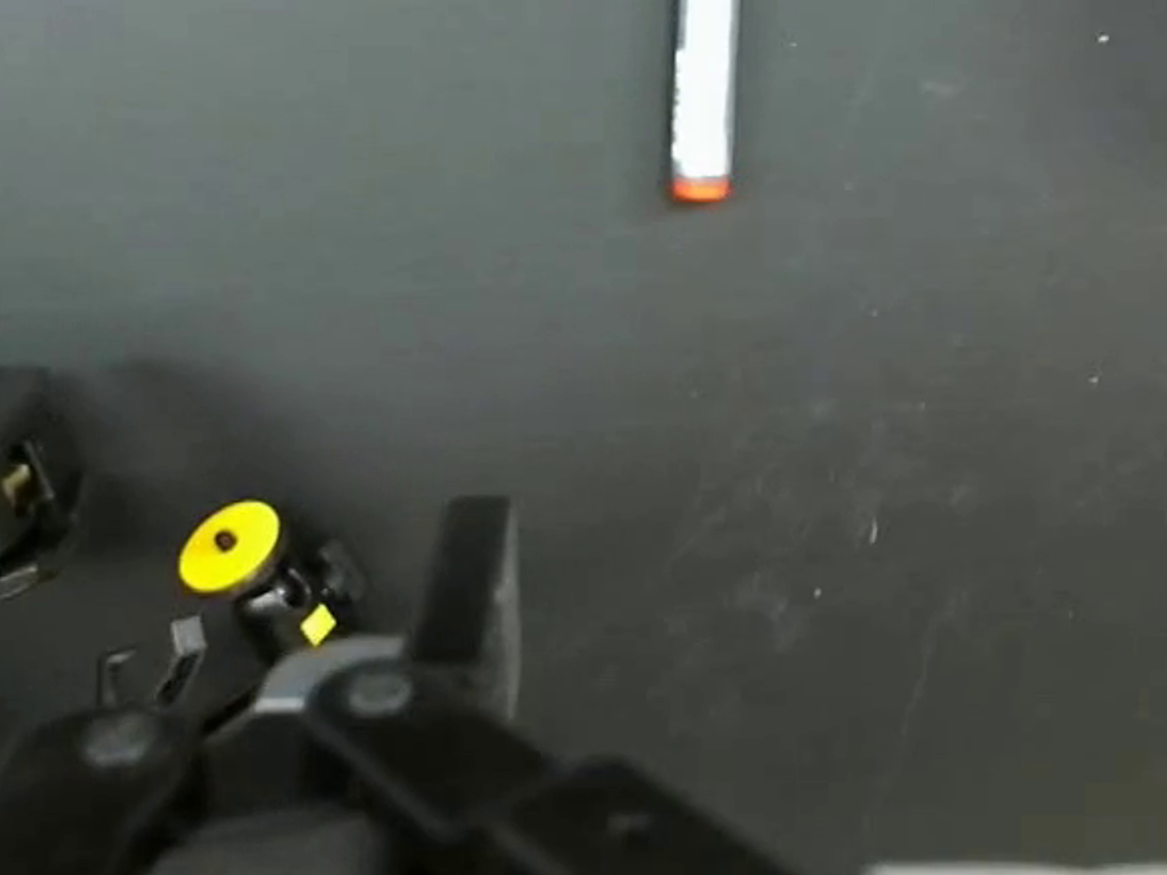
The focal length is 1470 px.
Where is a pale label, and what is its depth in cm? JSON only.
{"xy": [707, 33], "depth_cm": 43.4}
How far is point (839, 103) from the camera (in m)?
0.460
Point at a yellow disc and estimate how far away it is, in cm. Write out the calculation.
Position in the image: (231, 547)
Edge pixels: (193, 593), (275, 511)
Size in the image = √((275 − 193)² + (593 − 511)²) = 116 px
Actual size ≈ 3.5 cm
Depth = focal length × actual size ÷ size in the image = 1470 × 3.5 ÷ 116 = 44.4 cm
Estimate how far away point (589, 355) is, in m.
0.481
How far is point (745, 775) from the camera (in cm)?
54.6
